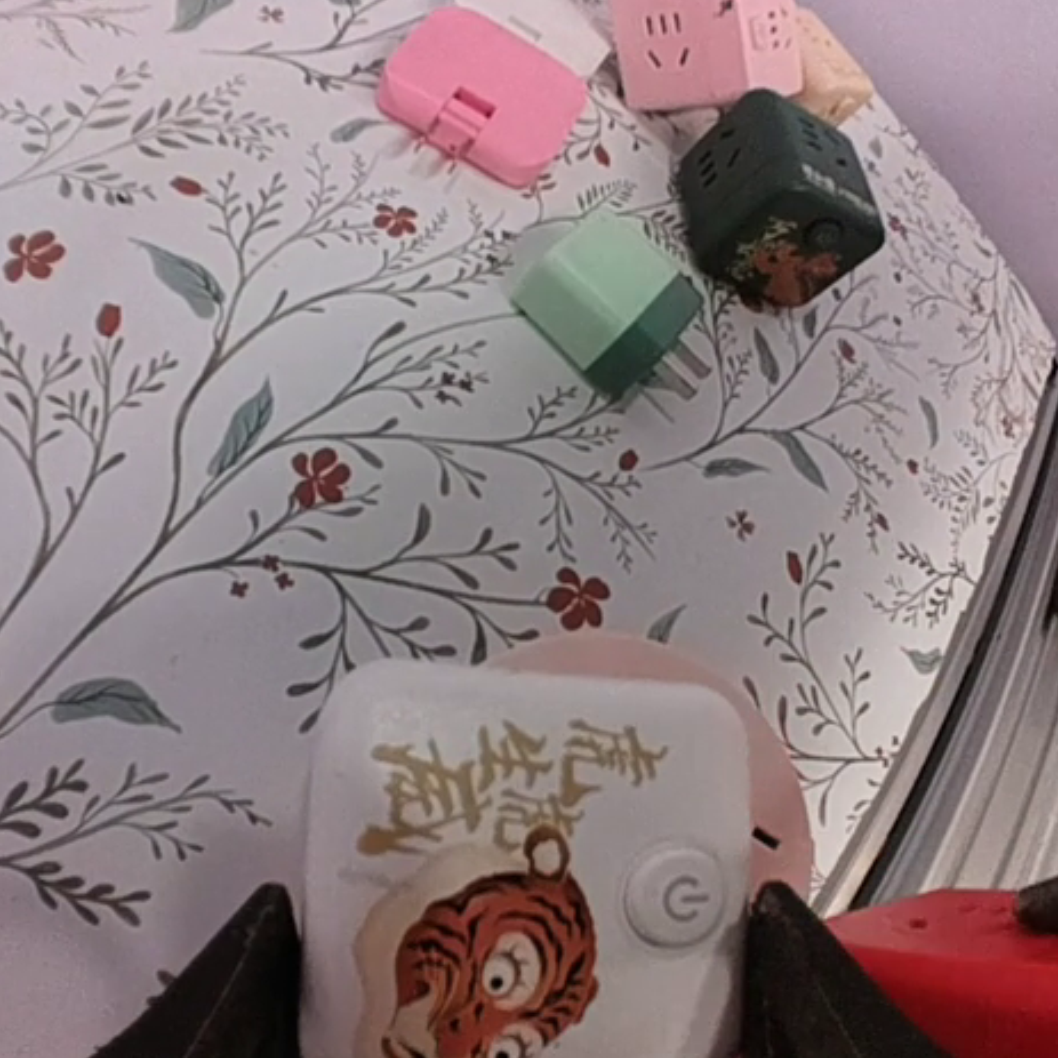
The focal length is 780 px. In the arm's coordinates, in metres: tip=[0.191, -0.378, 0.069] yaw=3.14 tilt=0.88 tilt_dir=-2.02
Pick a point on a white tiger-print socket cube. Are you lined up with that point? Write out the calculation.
White tiger-print socket cube: at (529, 862)
Going straight down, the gripper lands at: (521, 934)
Gap right in the picture ≈ -0.005 m
Gap up in the picture ≈ 0.011 m
Picture right, in the arm's axes = (cos(yaw), sin(yaw)) = (cos(3.14), sin(3.14)) = (-1.000, 0.002)
Picture up, in the arm's axes = (-sin(yaw), cos(yaw)) = (-0.002, -1.000)
Move = gap right × picture right + gap up × picture up = -0.005 × (-1.000, 0.002) + 0.011 × (-0.002, -1.000) = (0.005, -0.011) m
Goal = tip + move = (0.191, -0.378) + (0.005, -0.011) = (0.196, -0.389) m
Length of the move = √(0.005² + (-0.011)²) = 0.012 m
Lined up (within 0.02 m)? 0.012 < 0.02, so yes
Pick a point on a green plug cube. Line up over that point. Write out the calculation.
Green plug cube: at (604, 295)
Going straight down, the gripper lands at: (521, 934)
Gap right in the picture ≈ 0.054 m
Gap up in the picture ≈ 0.150 m
Picture right, in the arm's axes = (cos(yaw), sin(yaw)) = (cos(3.14), sin(3.14)) = (-1.000, 0.002)
Picture up, in the arm's axes = (-sin(yaw), cos(yaw)) = (-0.002, -1.000)
Move = gap right × picture right + gap up × picture up = 0.054 × (-1.000, 0.002) + 0.150 × (-0.002, -1.000) = (-0.054, -0.150) m
Goal = tip + move = (0.191, -0.378) + (-0.054, -0.150) = (0.137, -0.528) m
Length of the move = √((-0.054)² + (-0.150)²) = 0.159 m
Lined up before moving (within 0.02 m)? 0.159 ≥ 0.02, so no
